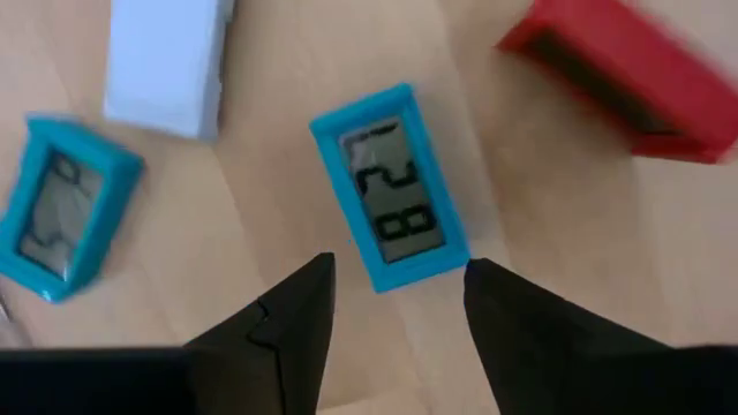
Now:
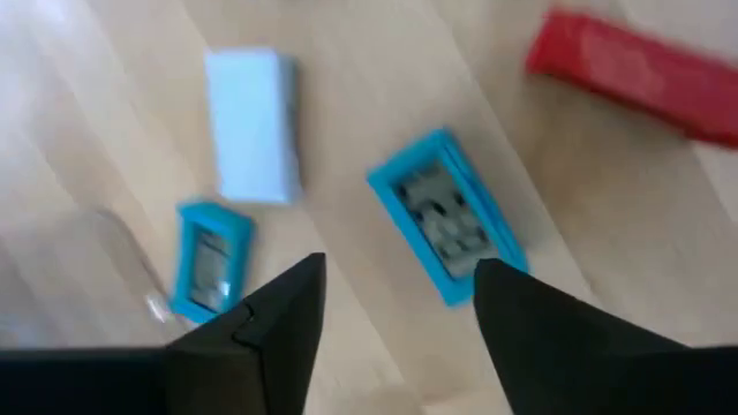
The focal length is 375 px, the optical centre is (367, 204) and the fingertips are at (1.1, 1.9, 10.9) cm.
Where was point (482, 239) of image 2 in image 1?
[429, 219]
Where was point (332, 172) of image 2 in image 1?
[262, 114]
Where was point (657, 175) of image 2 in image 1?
[605, 186]
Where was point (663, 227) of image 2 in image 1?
[598, 237]
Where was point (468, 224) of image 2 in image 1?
[416, 199]
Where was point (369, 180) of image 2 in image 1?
[312, 126]
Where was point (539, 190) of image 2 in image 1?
[491, 176]
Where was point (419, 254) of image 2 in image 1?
[353, 227]
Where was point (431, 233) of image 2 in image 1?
[373, 204]
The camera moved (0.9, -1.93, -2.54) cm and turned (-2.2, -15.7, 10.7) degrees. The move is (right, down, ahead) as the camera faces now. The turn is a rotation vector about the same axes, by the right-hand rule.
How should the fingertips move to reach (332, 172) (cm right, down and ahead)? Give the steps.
Same point in image 1: (262, 114)
Lens distortion: small
Without the rotation = (262, 114) rotated by (2.2, 15.7, -10.7) degrees = (351, 114)
Disparity in y = 114 - 172 = -58 px
Pixels from centre = 114 - 204 = -90 px
Depth = (focal length · move down - pixels from centre · move ahead) / disparity = (375 · (-1.93) - (-90) · (-2.54)) / (-58) = (-723.75 - 228.6) / (-58) = -952.35 / (-58) = 16.4 cm
Right of the camera = (x - centre x) · depth / focal length = (332 - 367) · 16.4 / 375 = -1.5 cm
Down from the camera = (y - centre y) · depth / focal length = (172 - 204) · 16.4 / 375 = -1.4 cm
From the fingertips = (right, down, depth) - fingertips = (-1.5, -1.4, 16.4) - (1.1, 1.9, 10.9) = (-2.6, -3.3, 5.5) cm
Would the fingertips close on that exact spot? no
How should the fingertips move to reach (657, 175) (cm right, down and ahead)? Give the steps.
Same point in image 1: (605, 186)
Lens distortion: small
Without the rotation = (605, 186) rotated by (2.2, 15.7, -10.7) degrees = (774, 98)
Disparity in x = 774 - 657 = 117 px
Pixels from centre = 774 - 367 = 407 px
Depth = (focal length · move right - pixels from centre · move ahead) / disparity = (375 · 0.9 - 407 · (-2.54)) / 117 = (337.5 - (-1033.78)) / 117 = 1371.28 / 117 = 11.7 cm
Right of the camera ≈ 9.2 cm
Down from the camera ≈ -0.9 cm
From the fingertips = (right, down, depth) - fingertips = (9.2, -0.9, 11.7) - (1.1, 1.9, 10.9) = (8.1, -2.8, 0.8) cm
Would the fingertips close on that exact spot? no
